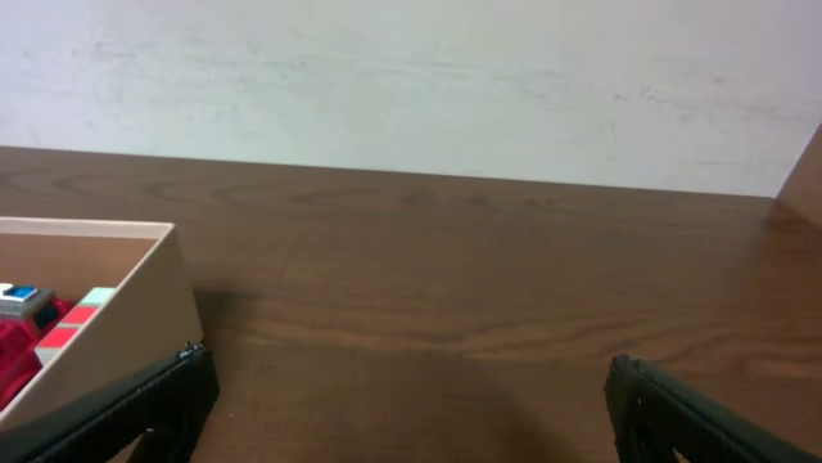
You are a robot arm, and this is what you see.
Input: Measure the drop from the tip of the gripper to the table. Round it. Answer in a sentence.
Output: The drop is 0.17 m.
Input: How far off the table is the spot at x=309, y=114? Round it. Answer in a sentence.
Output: Its height is 0.08 m.
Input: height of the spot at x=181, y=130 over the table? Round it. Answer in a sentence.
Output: It's 0.04 m up.
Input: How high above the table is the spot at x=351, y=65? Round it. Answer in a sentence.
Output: It's 0.14 m up.
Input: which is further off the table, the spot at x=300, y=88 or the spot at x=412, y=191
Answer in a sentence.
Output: The spot at x=300, y=88 is higher.
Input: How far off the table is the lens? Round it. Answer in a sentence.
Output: It's 0.25 m up.
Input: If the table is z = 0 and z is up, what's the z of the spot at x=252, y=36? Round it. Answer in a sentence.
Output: It's 0.17 m up.
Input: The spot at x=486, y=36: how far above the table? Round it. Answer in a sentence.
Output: It's 0.19 m up.
